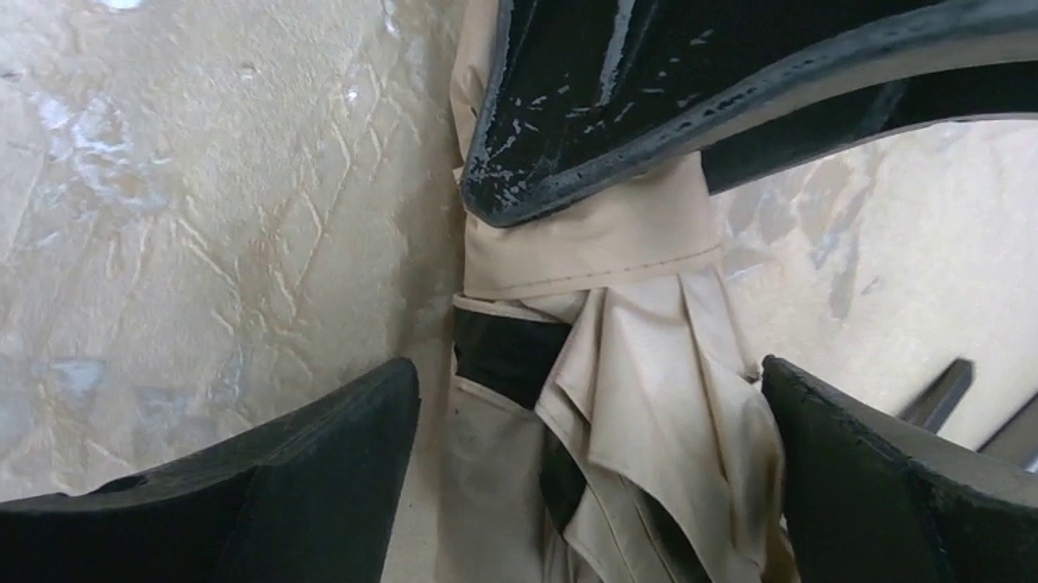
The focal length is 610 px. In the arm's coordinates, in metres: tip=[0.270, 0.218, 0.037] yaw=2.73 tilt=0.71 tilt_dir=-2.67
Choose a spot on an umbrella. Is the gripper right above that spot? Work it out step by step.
Umbrella: at (611, 466)
Where the gripper would land: (588, 404)
Gap right in the picture: about -0.017 m (as if seen from straight overhead; perspective puts the point's pixel right of the landing spot)
Gap up in the picture: about 0.008 m (as if seen from straight overhead; perspective puts the point's pixel below the landing spot)
Picture right, in the arm's axes = (cos(yaw), sin(yaw)) = (cos(2.73), sin(2.73)) = (-0.916, 0.400)
Picture up, in the arm's axes = (-sin(yaw), cos(yaw)) = (-0.400, -0.916)
Move = gap right * picture right + gap up * picture up = -0.017 * (-0.916, 0.400) + 0.008 * (-0.400, -0.916) = (0.012, -0.014) m
Target = tip + move = (0.270, 0.218) + (0.012, -0.014) = (0.282, 0.204) m
Distance to move = sqrt(0.012^2 + (-0.014)^2) = 0.018 m
Lined up (within 0.02 m)? 0.018 < 0.02, so yes
